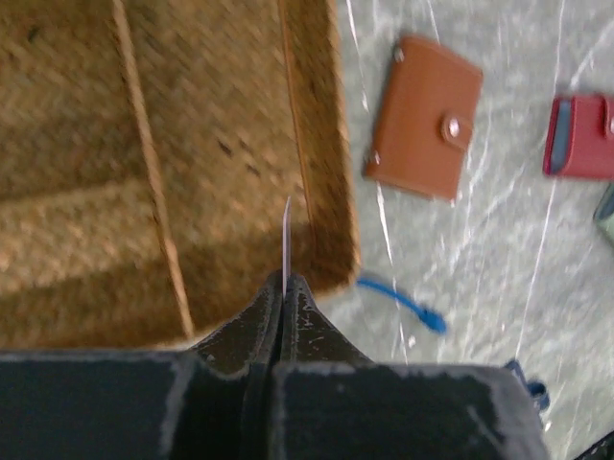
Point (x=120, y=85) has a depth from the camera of 22.8 cm.
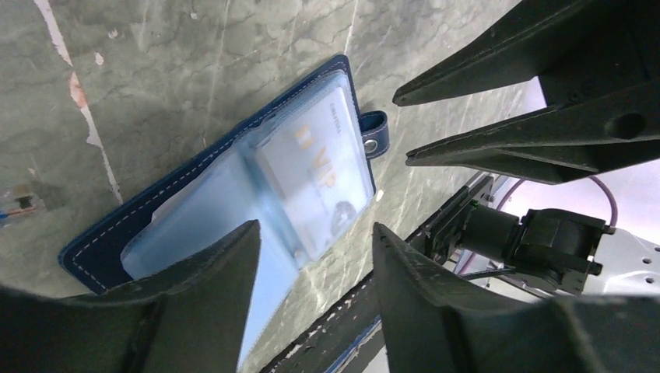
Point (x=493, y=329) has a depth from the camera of 4.0 cm.
